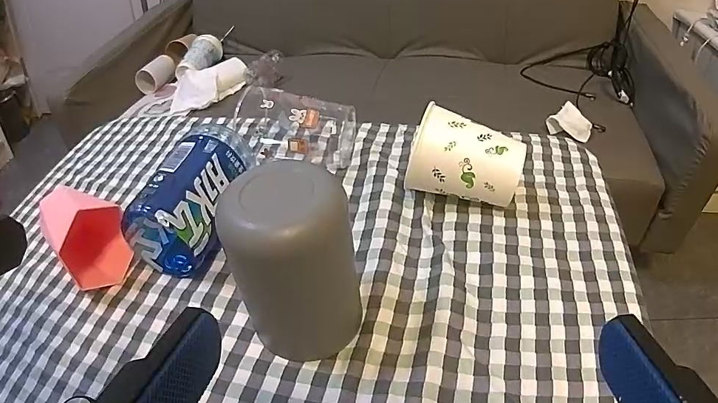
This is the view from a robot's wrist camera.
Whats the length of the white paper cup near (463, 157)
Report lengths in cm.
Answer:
It's about 8.2 centimeters long.
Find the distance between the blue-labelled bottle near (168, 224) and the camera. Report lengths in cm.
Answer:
Roughly 26.2 centimeters from the viewpoint.
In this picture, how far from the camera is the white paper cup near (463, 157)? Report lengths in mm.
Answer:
330 millimeters from the camera.
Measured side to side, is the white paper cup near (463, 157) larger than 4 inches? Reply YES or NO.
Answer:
NO
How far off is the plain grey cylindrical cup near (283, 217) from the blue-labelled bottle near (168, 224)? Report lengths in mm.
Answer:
The distance is about 113 millimeters.
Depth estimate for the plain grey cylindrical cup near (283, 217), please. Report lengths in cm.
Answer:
The plain grey cylindrical cup near (283, 217) sits about 20.5 centimeters away.
